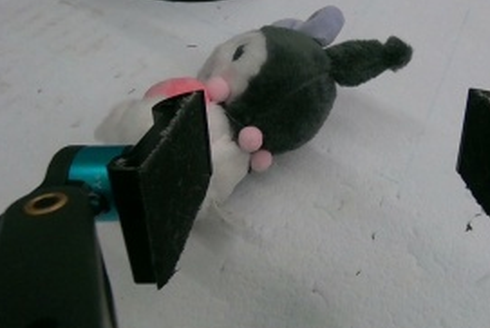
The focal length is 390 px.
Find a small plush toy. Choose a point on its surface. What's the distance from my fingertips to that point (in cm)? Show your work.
Where the fingertips would meet: pixel (334, 160), depth ~ 11.2 cm
Small plush toy: pixel (270, 75), depth ~ 15.4 cm
Forward = object depth - fingertip depth = 15.4 - 11.2 = 4.2 cm
Right of the fingertips ~ -2.2 cm
Down from the fingertips ~ -3.1 cm
Straight-line distance = sqrt(forward**2 + right**2 + down**2) = sqrt(4.2**2 + (-2.2)**2 + (-3.1)**2) = 5.7 cm
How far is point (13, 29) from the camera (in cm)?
22.6
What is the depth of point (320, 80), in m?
0.161
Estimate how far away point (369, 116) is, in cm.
22.7
